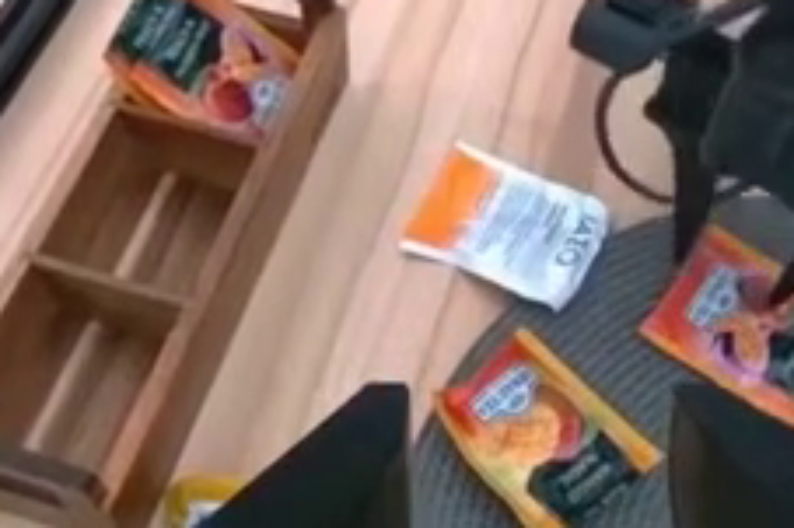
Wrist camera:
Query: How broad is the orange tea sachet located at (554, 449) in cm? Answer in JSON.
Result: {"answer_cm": 6.9}
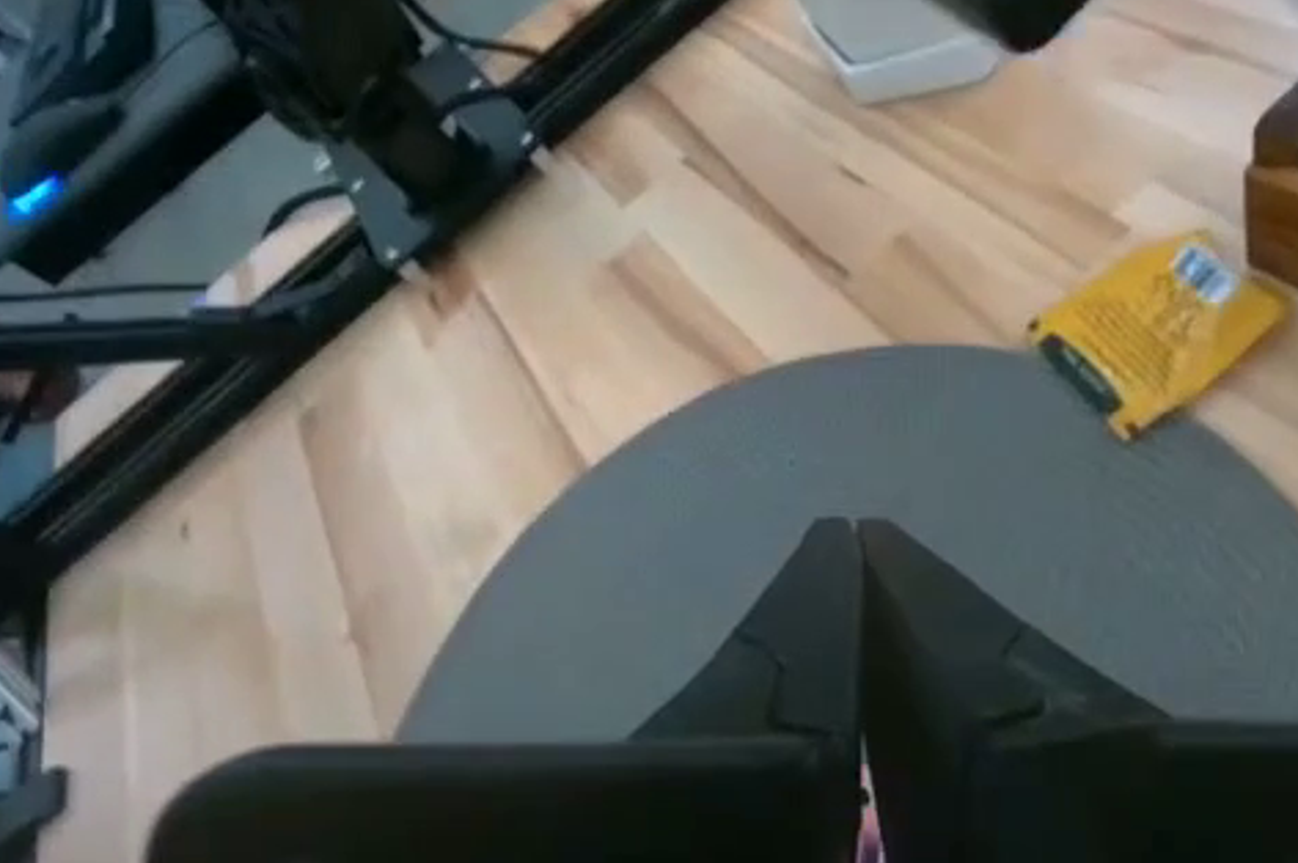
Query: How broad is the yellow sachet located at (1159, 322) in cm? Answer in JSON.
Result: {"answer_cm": 6.5}
